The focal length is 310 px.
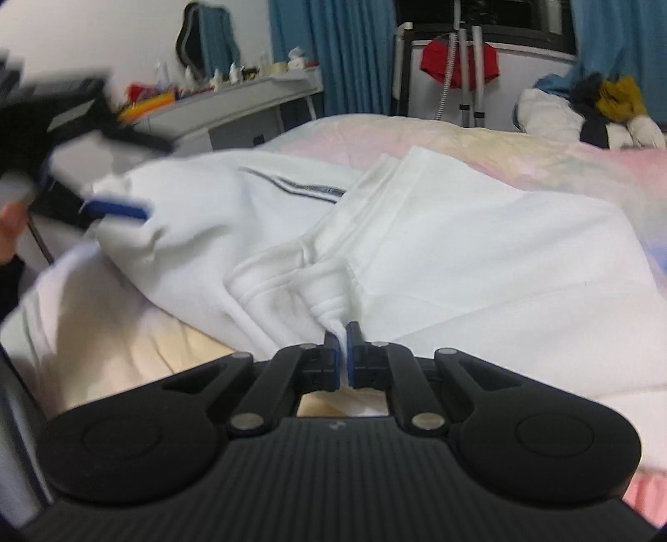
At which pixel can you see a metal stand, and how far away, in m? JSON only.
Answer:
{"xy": [463, 76], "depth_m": 1.197}

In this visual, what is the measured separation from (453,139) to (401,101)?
0.80 m

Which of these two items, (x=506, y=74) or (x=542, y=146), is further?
(x=506, y=74)

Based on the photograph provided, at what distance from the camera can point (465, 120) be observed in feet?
4.44

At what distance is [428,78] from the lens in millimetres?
1460

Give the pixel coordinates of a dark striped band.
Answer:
(317,189)

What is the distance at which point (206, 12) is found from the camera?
1.33 metres

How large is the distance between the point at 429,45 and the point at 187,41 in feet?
4.51

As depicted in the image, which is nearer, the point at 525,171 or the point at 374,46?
the point at 525,171

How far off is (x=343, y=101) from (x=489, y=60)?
0.94 m

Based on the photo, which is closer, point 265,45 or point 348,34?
point 348,34

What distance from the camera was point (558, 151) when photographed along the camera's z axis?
418 millimetres

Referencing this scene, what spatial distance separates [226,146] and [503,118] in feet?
5.47

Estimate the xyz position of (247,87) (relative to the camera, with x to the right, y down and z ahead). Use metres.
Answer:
(-0.464, -0.876, 1.329)

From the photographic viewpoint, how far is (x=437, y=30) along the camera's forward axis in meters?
1.32

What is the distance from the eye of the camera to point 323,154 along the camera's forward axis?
51.0cm

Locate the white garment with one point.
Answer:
[480, 249]

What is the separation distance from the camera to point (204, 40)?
1.41 meters

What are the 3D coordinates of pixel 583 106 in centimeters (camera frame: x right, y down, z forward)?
(92.8, -59.6, 80.3)

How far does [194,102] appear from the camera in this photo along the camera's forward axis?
44.60 inches

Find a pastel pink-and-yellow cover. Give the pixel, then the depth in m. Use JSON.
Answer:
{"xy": [521, 150], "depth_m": 0.433}
